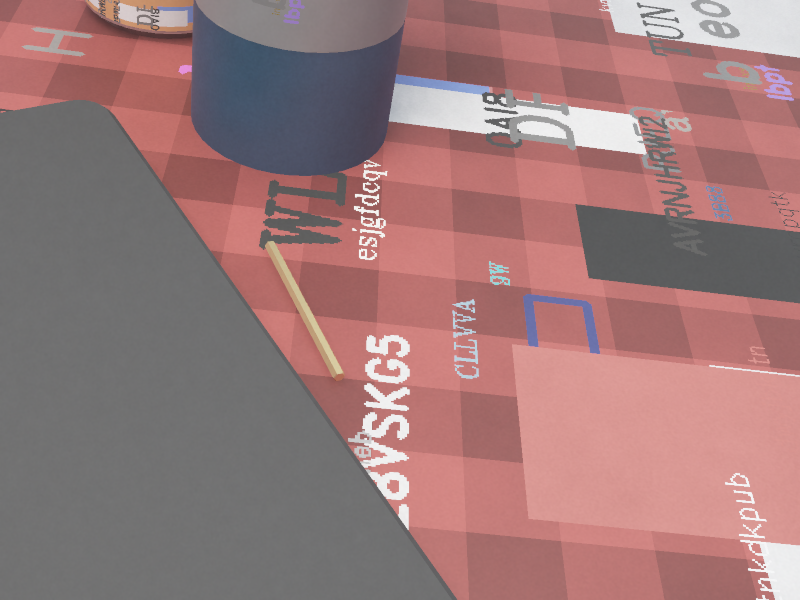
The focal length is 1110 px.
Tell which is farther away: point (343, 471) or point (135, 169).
Point (135, 169) is farther.
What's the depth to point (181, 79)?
Roughly 34.8 cm.
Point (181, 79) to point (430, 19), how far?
10.2 cm or so.
